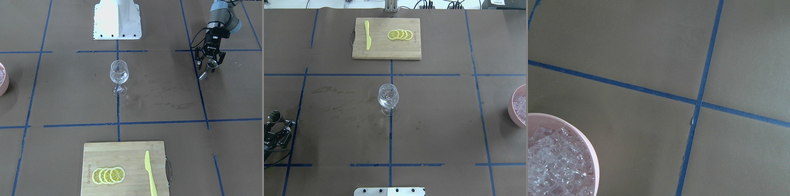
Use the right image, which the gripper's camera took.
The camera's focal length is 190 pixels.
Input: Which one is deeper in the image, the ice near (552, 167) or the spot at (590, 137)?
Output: the spot at (590, 137)
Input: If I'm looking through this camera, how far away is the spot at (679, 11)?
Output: 41.9 centimeters
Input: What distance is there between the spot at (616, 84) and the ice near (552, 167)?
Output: 18.5 centimeters
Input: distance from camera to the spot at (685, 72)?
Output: 39.4 centimeters
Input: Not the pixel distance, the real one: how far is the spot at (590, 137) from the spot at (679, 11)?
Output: 32.9 centimeters
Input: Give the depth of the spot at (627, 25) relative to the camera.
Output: 41.4 centimeters
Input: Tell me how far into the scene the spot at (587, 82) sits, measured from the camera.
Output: 39.3 centimeters
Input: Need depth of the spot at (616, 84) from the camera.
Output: 39.1 centimeters
